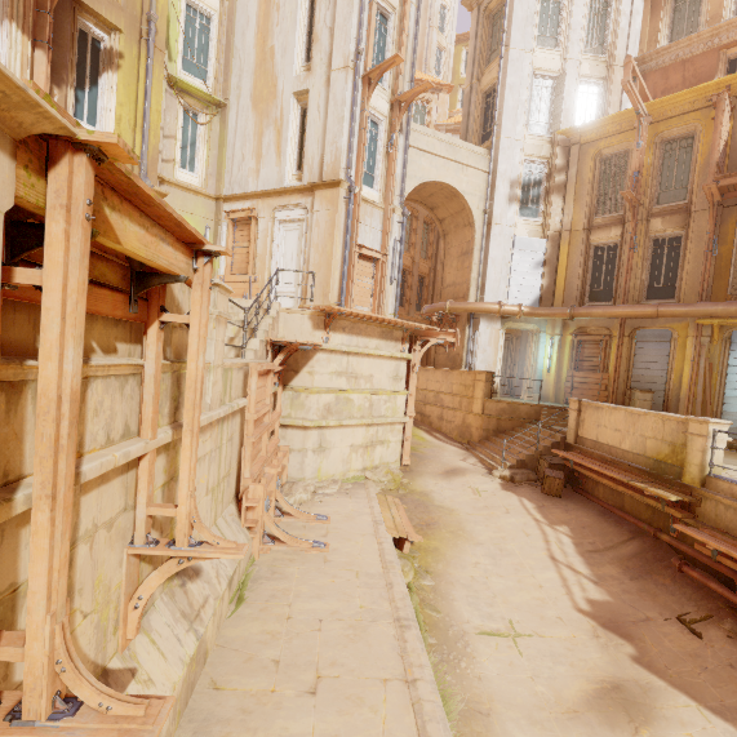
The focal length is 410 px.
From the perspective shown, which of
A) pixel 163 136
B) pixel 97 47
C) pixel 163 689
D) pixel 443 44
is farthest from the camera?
pixel 443 44

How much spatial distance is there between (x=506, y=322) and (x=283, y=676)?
57.3 feet

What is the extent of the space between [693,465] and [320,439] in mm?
8941

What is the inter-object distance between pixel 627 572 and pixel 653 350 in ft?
36.3

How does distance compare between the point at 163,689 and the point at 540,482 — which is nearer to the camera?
the point at 163,689

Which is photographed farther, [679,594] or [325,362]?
[325,362]

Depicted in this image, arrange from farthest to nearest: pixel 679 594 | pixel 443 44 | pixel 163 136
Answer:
1. pixel 443 44
2. pixel 163 136
3. pixel 679 594

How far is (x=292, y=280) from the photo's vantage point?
15.3 m

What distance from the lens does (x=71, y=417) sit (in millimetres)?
1838

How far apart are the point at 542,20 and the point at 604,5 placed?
306cm

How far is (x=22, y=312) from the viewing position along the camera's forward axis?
2.25 m

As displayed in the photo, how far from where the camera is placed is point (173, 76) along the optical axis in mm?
15211

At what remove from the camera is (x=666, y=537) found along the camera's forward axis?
926 centimetres

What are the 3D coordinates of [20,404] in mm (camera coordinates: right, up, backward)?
(-1873, -199, -2203)

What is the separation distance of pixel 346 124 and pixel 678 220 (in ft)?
43.8

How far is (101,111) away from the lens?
37.1 feet

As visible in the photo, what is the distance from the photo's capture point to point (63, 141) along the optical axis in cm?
177

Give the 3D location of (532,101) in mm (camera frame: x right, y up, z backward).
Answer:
(7617, 12379, -19785)

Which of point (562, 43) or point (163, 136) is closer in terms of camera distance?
point (163, 136)

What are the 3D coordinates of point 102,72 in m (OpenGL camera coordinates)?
(-7.09, 7.84, -11.30)

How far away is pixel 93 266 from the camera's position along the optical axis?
2.76 meters

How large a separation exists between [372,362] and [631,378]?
1165 cm

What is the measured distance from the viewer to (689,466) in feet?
29.7
